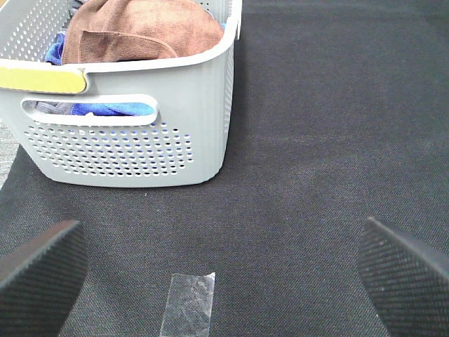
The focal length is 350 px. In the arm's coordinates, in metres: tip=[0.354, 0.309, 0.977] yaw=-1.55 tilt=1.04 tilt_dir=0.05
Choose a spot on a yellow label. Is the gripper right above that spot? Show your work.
Yellow label: pixel (41, 76)
Going straight down, the gripper lands: below the picture
Error right in the picture ≈ -0.139 m
Error up in the picture ≈ 0.160 m
Picture right, in the arm's axes = (cos(yaw), sin(yaw)) = (cos(-1.55), sin(-1.55)) = (0.021, -1.000)
Picture up, in the arm's axes = (-sin(yaw), cos(yaw)) = (1.000, 0.021)
Move = error right * picture right + error up * picture up = -0.139 * (0.021, -1.000) + 0.160 * (1.000, 0.021) = (0.157, 0.142) m
Goal = tip + move = (0.354, 0.309) + (0.157, 0.142) = (0.511, 0.451) m
Distance to move = sqrt(0.157^2 + 0.142^2) = 0.212 m
Lined up (within 0.02 m)? 0.212 >= 0.02, so no
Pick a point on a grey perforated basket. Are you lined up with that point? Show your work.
Grey perforated basket: pixel (127, 144)
Going straight down, the gripper lands: below the picture
Error right in the picture ≈ -0.098 m
Error up in the picture ≈ 0.172 m
Picture right, in the arm's axes = (cos(yaw), sin(yaw)) = (cos(-1.55), sin(-1.55)) = (0.021, -1.000)
Picture up, in the arm's axes = (-sin(yaw), cos(yaw)) = (1.000, 0.021)
Move = error right * picture right + error up * picture up = -0.098 * (0.021, -1.000) + 0.172 * (1.000, 0.021) = (0.170, 0.102) m
Goal = tip + move = (0.354, 0.309) + (0.170, 0.102) = (0.524, 0.411) m
Distance to move = sqrt(0.170^2 + 0.102^2) = 0.198 m
Lined up (within 0.02 m)? 0.198 >= 0.02, so no
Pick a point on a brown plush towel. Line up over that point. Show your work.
Brown plush towel: pixel (139, 27)
Going straight down, the gripper lands: below the picture
Error right in the picture ≈ -0.112 m
Error up in the picture ≈ 0.364 m
Picture right, in the arm's axes = (cos(yaw), sin(yaw)) = (cos(-1.55), sin(-1.55)) = (0.021, -1.000)
Picture up, in the arm's axes = (-sin(yaw), cos(yaw)) = (1.000, 0.021)
Move = error right * picture right + error up * picture up = -0.112 * (0.021, -1.000) + 0.364 * (1.000, 0.021) = (0.362, 0.120) m
Goal = tip + move = (0.354, 0.309) + (0.362, 0.120) = (0.716, 0.429) m
Distance to move = sqrt(0.362^2 + 0.120^2) = 0.381 m
Lined up before moving (within 0.02 m)? 0.381 >= 0.02, so no
